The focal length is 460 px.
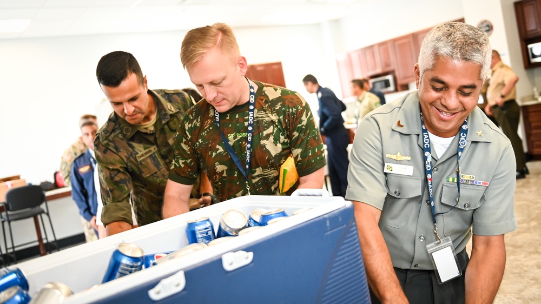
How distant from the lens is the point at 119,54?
1903mm

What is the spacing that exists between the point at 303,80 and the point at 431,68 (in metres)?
5.07

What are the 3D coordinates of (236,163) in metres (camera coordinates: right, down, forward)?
(-0.12, 0.04, 1.66)

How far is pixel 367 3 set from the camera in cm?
952

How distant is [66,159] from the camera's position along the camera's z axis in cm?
496

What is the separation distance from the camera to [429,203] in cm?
150

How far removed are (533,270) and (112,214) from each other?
284cm

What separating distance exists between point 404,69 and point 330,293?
863 centimetres

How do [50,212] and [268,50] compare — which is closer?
[50,212]

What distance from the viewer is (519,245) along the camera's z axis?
11.9 ft

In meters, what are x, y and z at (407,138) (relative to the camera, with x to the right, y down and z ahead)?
(0.45, -0.04, 1.51)

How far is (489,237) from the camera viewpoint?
1459mm

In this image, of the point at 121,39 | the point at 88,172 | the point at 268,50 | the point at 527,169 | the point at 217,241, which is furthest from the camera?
the point at 268,50

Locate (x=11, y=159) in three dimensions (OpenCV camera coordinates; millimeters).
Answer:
(-4182, 118, 7383)

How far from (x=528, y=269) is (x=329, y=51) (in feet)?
27.8

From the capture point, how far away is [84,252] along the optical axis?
99 centimetres

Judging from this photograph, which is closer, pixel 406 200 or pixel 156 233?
pixel 156 233

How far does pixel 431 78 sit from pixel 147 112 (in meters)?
1.22

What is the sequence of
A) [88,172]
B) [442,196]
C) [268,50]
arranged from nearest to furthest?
[442,196], [88,172], [268,50]

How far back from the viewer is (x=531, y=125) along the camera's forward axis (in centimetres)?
688

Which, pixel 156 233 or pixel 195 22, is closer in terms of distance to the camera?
pixel 156 233

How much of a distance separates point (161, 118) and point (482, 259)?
4.52 ft

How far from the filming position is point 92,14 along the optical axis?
677 cm
